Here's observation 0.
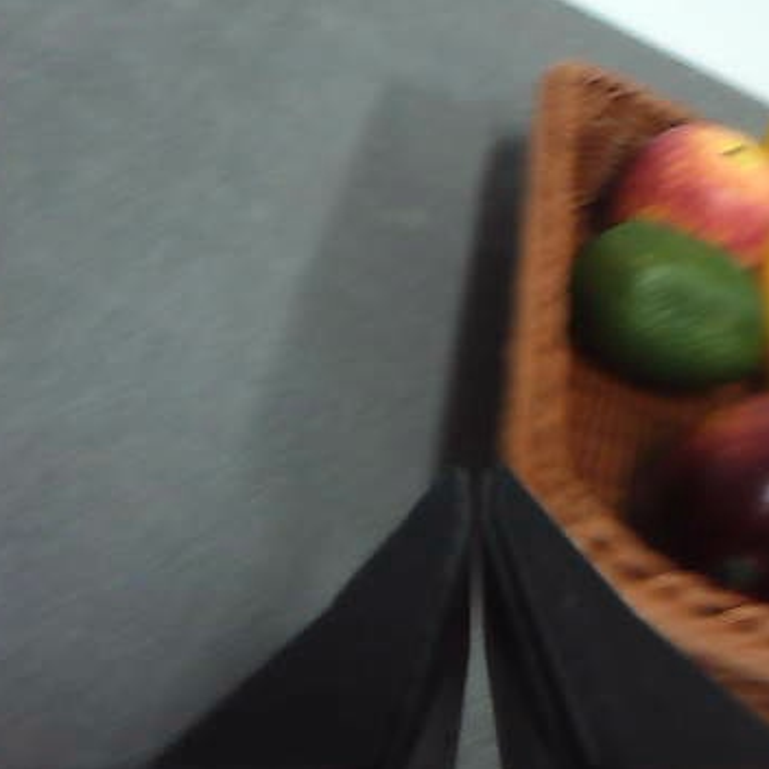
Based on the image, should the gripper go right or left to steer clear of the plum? left
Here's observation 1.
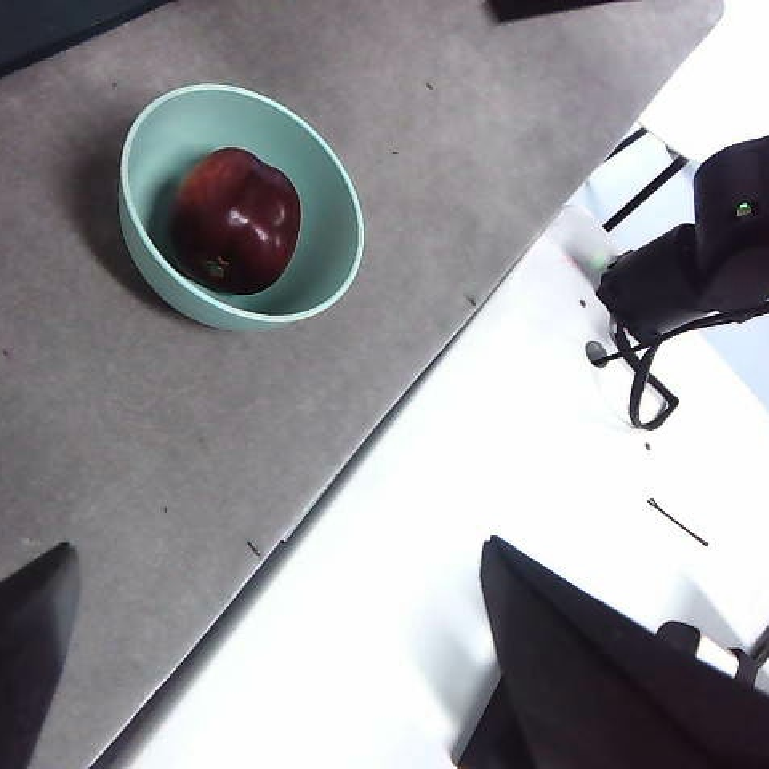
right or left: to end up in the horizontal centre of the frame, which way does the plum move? right
